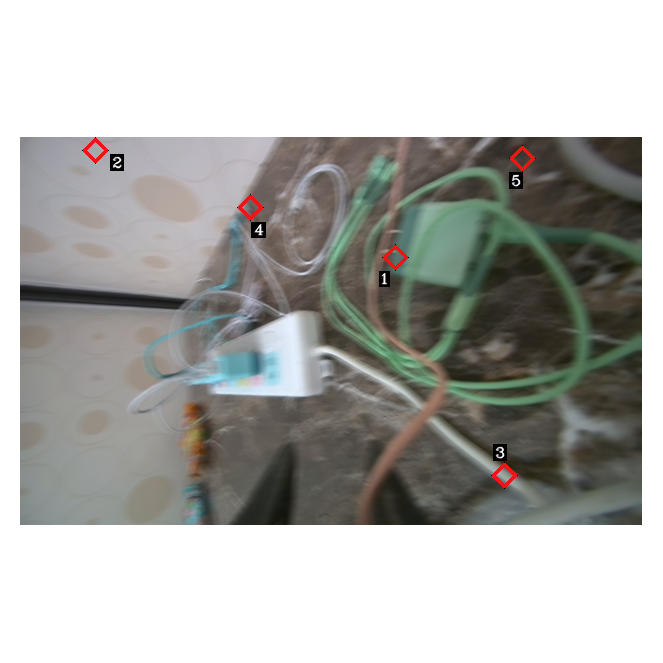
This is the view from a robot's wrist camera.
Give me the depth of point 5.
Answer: 114 millimetres.
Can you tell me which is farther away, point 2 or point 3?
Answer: Point 2.
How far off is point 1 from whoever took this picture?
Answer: 139 millimetres.
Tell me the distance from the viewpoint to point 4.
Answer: 364 millimetres.
